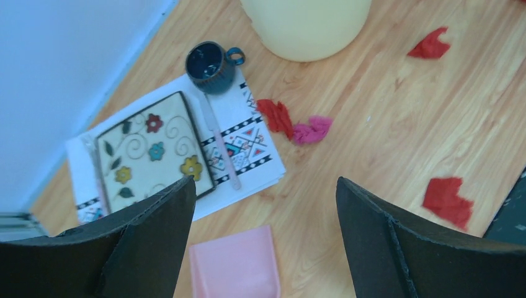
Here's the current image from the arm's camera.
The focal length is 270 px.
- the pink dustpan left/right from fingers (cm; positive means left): 5.2
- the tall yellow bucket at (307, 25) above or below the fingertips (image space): above
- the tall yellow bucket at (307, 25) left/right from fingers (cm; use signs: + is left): -5.5
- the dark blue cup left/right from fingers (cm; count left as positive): 10.4
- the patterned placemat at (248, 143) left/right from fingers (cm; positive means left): 3.4
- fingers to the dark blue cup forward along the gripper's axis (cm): 35.9
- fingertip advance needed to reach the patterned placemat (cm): 22.9
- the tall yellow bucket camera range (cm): 36.8
